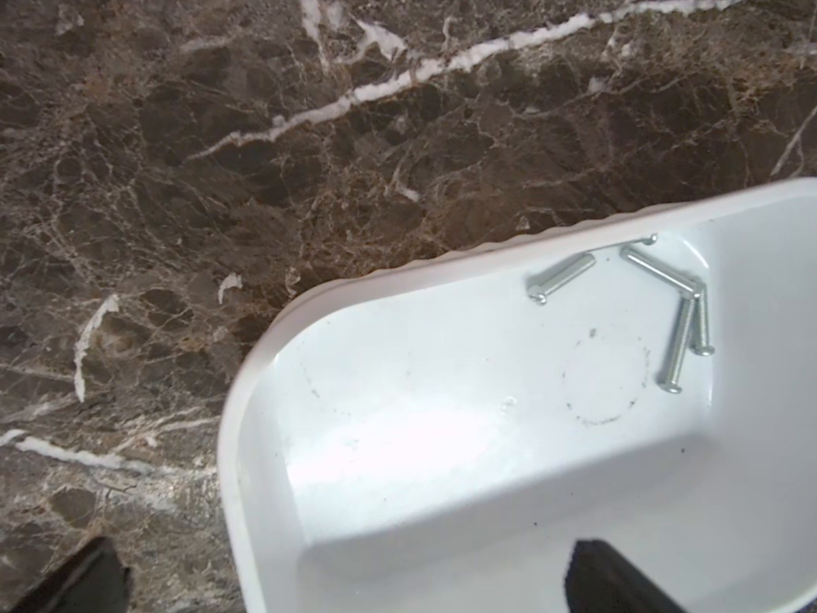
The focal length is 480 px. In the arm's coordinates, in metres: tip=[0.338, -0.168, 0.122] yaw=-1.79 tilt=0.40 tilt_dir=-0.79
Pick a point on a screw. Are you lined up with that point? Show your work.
Screw: pixel (668, 381)
Going straight down, the gripper lands at: (289, 387)
Gap right in the image ≈ 0.186 m
Gap up in the image ≈ -0.009 m
Image right, in the arm's axes = (cos(yaw), sin(yaw)) = (cos(-1.79), sin(-1.79)) = (-0.217, -0.976)
Image up, in the arm's axes = (-sin(yaw), cos(yaw)) = (0.976, -0.217)
Move = gap right × image right + gap up × image up = 0.186 × (-0.217, -0.976) + (-0.009) × (0.976, -0.217) = (-0.049, -0.180) m
Target = tip + move = (0.338, -0.168) + (-0.049, -0.180) = (0.289, -0.348) m
Distance to move = √((-0.049)² + (-0.180)²) = 0.187 m
Lined up (within 0.02 m)? 0.187 ≥ 0.02, so no
